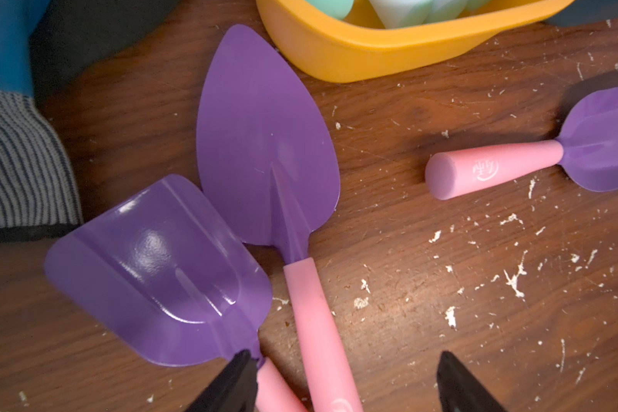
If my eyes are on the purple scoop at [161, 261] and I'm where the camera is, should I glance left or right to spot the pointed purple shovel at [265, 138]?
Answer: Right
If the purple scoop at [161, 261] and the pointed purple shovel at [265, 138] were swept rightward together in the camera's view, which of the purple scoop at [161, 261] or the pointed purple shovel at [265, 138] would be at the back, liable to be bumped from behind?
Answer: The purple scoop
